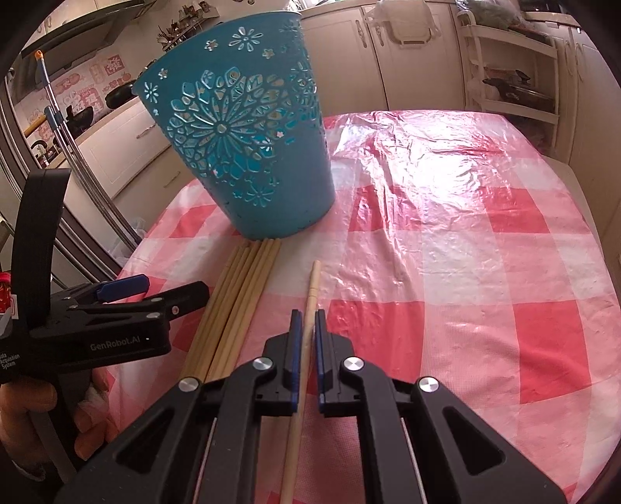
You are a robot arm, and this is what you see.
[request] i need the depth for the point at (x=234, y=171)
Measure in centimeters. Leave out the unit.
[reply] 14.0
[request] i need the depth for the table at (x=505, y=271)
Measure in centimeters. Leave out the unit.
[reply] 10.8
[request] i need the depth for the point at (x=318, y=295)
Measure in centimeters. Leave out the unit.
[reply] 14.4
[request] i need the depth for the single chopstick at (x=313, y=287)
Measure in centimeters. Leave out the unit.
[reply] 14.6
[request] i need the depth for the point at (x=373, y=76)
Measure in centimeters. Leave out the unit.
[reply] 77.9
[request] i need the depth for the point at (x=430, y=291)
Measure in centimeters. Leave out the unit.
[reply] 12.1
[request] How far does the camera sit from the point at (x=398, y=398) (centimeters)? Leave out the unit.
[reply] 6.7
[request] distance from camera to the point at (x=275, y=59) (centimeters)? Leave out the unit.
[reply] 9.6
